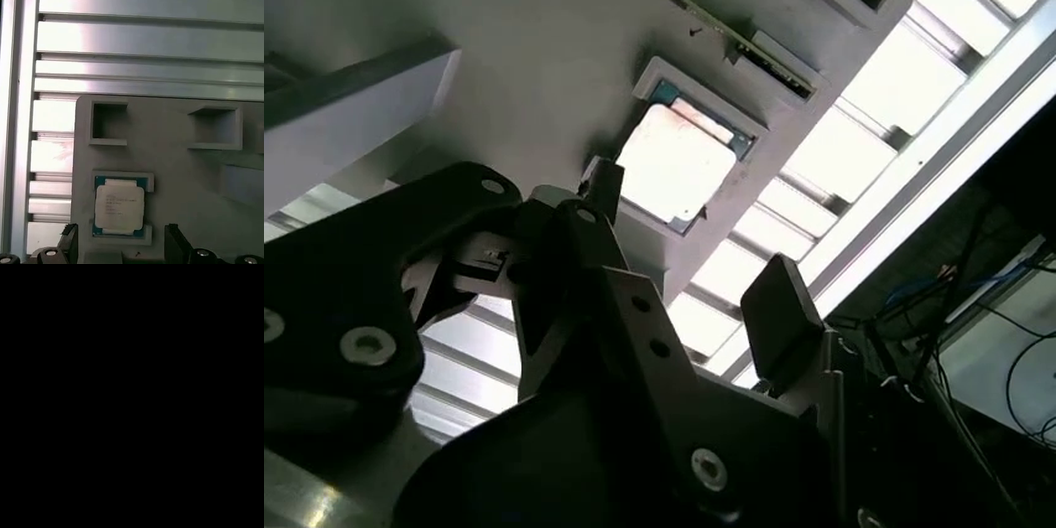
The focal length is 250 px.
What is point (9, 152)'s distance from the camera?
0.230 metres

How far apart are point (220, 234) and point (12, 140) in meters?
0.221

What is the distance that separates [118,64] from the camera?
24.7 cm

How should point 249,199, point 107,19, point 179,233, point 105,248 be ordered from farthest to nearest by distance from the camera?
point 107,19 → point 105,248 → point 249,199 → point 179,233

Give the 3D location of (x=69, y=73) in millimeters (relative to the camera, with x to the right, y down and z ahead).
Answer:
(-62, -59, 242)

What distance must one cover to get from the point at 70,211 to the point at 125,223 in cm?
5.3

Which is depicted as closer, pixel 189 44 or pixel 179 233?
pixel 179 233

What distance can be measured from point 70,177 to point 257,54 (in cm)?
22.4

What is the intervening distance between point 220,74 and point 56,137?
17.6 cm

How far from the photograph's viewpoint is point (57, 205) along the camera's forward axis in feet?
0.763

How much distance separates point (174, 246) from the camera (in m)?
0.122

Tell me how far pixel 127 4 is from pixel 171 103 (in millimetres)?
110

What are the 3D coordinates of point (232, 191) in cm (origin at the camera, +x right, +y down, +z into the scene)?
(8.8, 5.3, 22.6)

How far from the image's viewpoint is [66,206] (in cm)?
23.3

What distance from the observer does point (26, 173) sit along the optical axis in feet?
0.758

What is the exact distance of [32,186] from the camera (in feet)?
0.759

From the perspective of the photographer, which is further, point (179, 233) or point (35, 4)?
point (35, 4)

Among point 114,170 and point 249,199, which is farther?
point 114,170

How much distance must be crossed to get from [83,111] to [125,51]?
0.074 m

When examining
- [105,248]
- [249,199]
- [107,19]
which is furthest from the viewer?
[107,19]

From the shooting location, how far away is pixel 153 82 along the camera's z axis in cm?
25.0

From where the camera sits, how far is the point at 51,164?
23.4 centimetres

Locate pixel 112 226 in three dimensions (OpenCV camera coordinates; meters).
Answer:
(-0.017, 0.084, 0.217)
